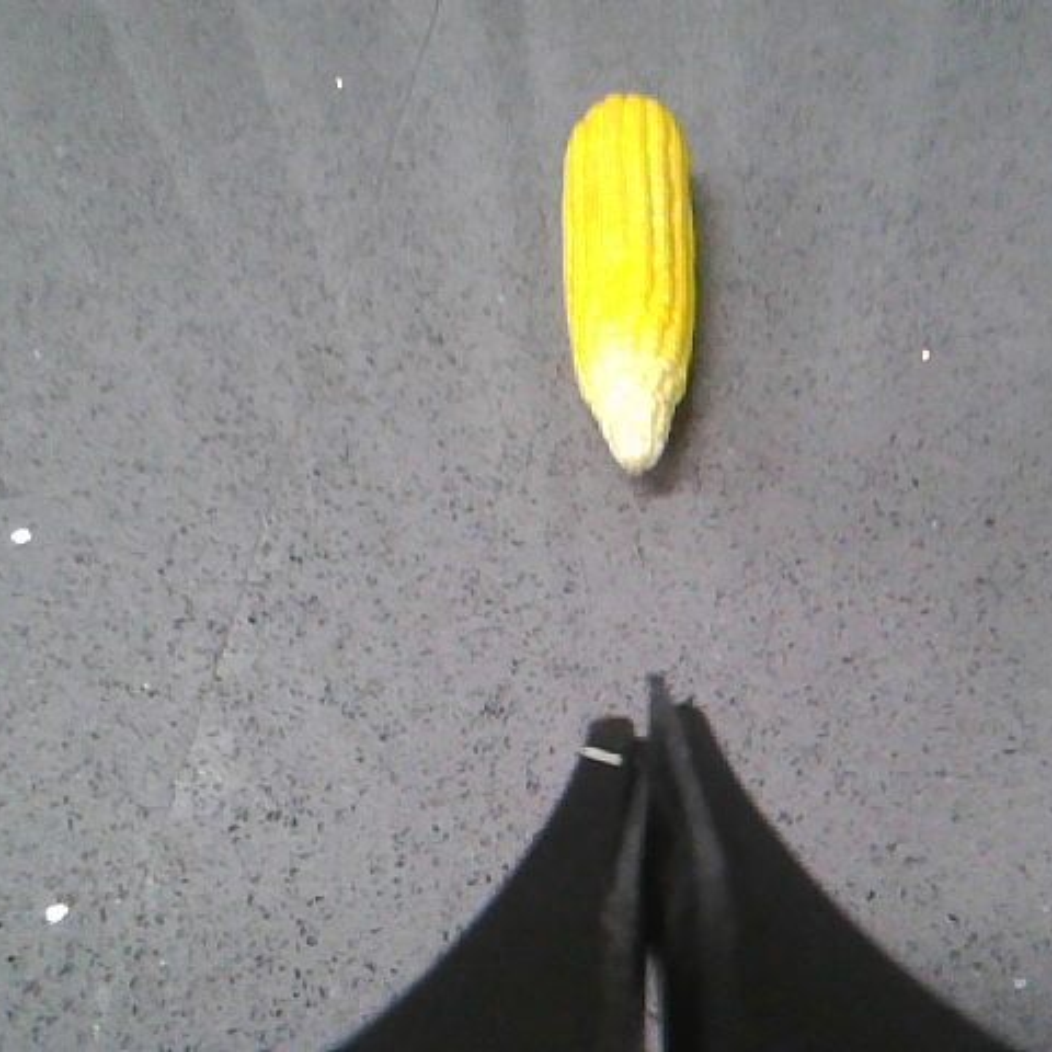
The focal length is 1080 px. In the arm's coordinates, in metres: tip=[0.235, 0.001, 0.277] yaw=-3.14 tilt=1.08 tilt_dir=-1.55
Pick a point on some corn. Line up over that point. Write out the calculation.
Corn: pixel (627, 207)
Where the gripper would land: below the picture
Error right in the picture ≈ -0.011 m
Error up in the picture ≈ 0.285 m
Picture right, in the arm's axes = (cos(yaw), sin(yaw)) = (cos(-3.14), sin(-3.14)) = (-1.000, -0.002)
Picture up, in the arm's axes = (-sin(yaw), cos(yaw)) = (0.002, -1.000)
Move = error right * picture right + error up * picture up = -0.011 * (-1.000, -0.002) + 0.285 * (0.002, -1.000) = (0.012, -0.285) m
New position = tip + move = (0.235, 0.001) + (0.012, -0.285) = (0.247, -0.284) m
Distance to move = sqrt(0.012^2 + (-0.285)^2) = 0.285 m
Lined up before the move (within 0.02 m)? 0.285 >= 0.02, so no
